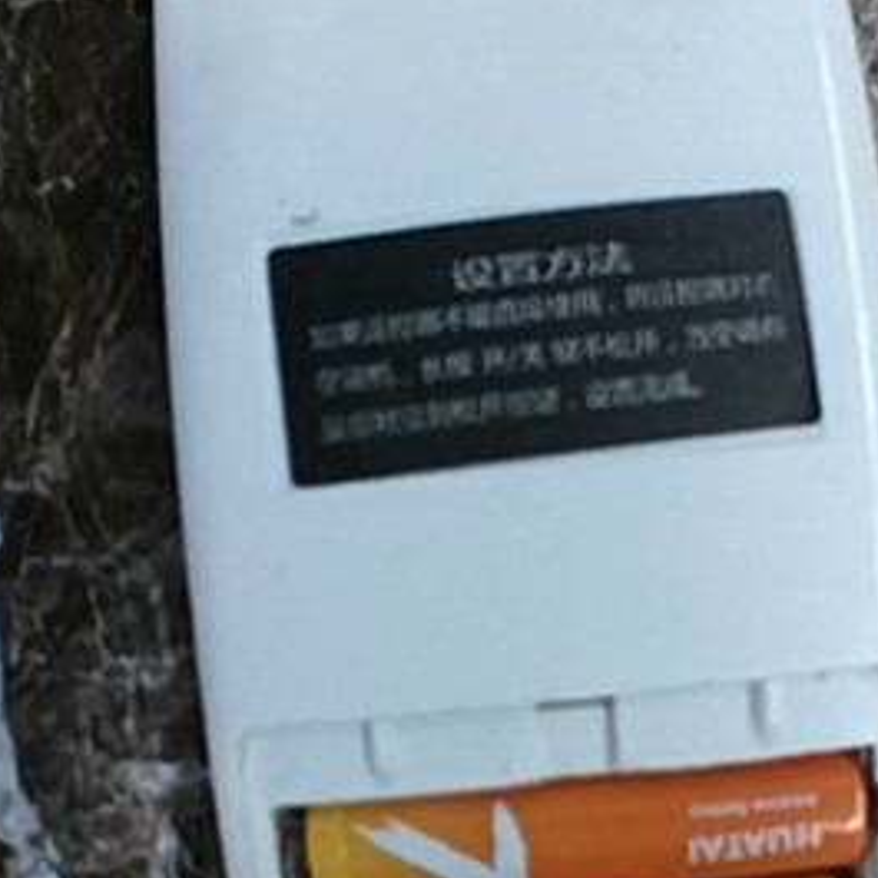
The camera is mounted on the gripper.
the depth at the remote, in centimeters? No need to be exact.

Looks like 8 centimeters.

Check whether the width of the black label is under 4 centimeters. True or false?

True.

longest dimension the black label
I need it in centimeters. No need to be exact.

It's 4 centimeters long.

